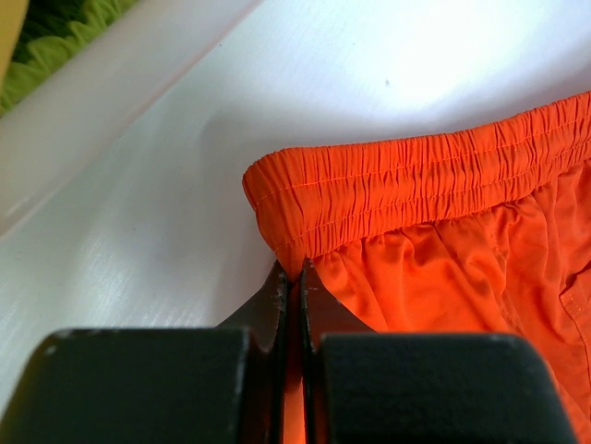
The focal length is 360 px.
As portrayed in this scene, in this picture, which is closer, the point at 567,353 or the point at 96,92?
the point at 96,92

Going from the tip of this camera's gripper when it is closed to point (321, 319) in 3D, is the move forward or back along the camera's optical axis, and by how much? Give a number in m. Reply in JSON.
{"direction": "back", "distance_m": 0.062}

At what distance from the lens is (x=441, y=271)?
18.9 cm

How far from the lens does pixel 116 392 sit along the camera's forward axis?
3.2cm

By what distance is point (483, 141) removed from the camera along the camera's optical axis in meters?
0.193

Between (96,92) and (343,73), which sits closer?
(96,92)

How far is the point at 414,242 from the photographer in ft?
0.625

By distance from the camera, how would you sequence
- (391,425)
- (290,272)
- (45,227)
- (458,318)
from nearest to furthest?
(391,425)
(290,272)
(45,227)
(458,318)

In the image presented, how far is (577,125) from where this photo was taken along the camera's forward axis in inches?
8.24

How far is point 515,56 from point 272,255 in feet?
0.671

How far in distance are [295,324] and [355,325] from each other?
0.026 meters

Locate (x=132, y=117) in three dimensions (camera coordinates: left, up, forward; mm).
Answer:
(74, 48, 160)

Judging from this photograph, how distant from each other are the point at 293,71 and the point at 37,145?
119 mm

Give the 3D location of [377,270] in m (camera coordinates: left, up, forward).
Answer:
(-0.039, -0.022, 0.178)

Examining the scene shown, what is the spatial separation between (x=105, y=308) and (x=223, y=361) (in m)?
0.155

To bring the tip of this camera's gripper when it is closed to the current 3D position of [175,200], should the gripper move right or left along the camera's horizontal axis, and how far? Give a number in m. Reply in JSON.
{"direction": "left", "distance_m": 0.056}

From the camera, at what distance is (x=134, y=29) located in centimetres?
14.9

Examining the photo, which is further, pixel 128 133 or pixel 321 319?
pixel 128 133

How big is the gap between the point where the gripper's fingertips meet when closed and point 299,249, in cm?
0.8

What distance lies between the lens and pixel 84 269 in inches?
6.28

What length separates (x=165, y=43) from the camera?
6.18 inches

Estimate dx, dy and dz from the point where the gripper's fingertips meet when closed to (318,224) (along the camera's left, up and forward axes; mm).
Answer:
(-11, 18, 13)

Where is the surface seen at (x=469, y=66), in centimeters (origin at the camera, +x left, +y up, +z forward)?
(-10.6, 9.8, 22.1)

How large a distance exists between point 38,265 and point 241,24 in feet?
0.468

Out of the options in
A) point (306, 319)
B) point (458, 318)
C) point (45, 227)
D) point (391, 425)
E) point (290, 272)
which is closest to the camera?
point (391, 425)

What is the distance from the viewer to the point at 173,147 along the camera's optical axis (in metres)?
0.167

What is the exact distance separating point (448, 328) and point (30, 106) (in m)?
0.213
